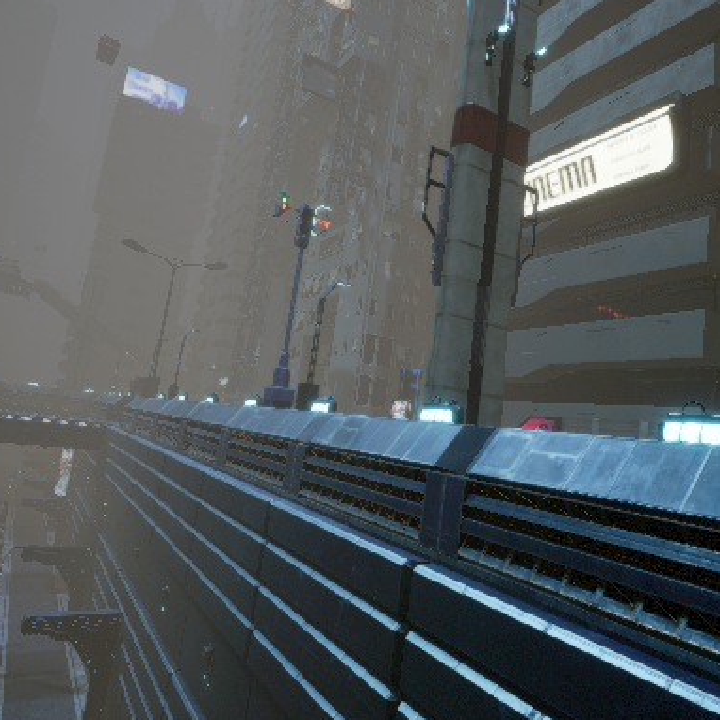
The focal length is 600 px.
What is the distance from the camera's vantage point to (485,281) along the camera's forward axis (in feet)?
48.1

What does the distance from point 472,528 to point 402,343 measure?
38.1 meters

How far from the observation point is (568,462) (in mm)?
7779

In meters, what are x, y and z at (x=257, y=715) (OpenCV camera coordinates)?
(-2.16, 7.62, 13.57)

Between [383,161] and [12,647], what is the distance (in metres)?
38.1

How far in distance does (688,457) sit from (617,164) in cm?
1750

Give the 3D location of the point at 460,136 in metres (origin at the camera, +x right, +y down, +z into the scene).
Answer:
(2.57, -5.66, 14.81)

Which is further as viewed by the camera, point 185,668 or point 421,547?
point 185,668

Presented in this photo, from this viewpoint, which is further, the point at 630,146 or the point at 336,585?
the point at 630,146

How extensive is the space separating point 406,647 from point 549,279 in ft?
58.8

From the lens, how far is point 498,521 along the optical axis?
8585 millimetres

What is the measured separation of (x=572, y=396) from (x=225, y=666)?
606 inches

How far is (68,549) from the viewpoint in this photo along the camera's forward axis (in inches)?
1452

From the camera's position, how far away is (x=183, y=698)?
1761cm

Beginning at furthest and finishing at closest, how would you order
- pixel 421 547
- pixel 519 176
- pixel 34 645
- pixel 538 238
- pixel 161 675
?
1. pixel 34 645
2. pixel 538 238
3. pixel 161 675
4. pixel 519 176
5. pixel 421 547

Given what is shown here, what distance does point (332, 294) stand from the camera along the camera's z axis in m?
48.7

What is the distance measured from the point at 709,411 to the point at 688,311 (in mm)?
3110

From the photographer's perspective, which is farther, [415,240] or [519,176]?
[415,240]

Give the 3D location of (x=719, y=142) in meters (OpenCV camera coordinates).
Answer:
(11.62, -7.06, 18.47)

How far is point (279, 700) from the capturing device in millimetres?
12247

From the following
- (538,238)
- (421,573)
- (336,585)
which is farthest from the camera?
(538,238)

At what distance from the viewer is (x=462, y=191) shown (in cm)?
1459

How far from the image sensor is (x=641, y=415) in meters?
19.1
